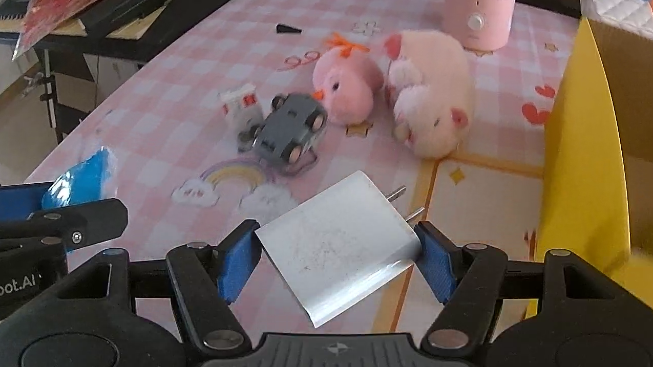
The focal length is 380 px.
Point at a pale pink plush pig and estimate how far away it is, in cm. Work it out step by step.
Pixel: (432, 94)
Opposite edges: (427, 29), (434, 159)
Apparent size = sqrt((434 - 427)^2 + (159 - 29)^2) = 130 px
True size: about 10.4 cm
Distance from the camera = focal length * true size / apparent size = 380 * 10.4 / 130 = 30.4 cm
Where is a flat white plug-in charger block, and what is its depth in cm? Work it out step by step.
Pixel: (343, 249)
Opposite edges: (284, 281), (395, 209)
Apparent size = sqrt((395 - 284)^2 + (281 - 209)^2) = 132 px
True size: about 4.4 cm
Distance from the camera = focal length * true size / apparent size = 380 * 4.4 / 132 = 12.7 cm
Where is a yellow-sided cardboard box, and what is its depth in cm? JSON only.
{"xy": [590, 156], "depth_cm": 17.6}
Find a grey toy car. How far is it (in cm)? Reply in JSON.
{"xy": [290, 133], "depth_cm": 27.4}
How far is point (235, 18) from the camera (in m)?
0.52
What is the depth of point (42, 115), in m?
1.61
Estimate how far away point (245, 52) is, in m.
0.44
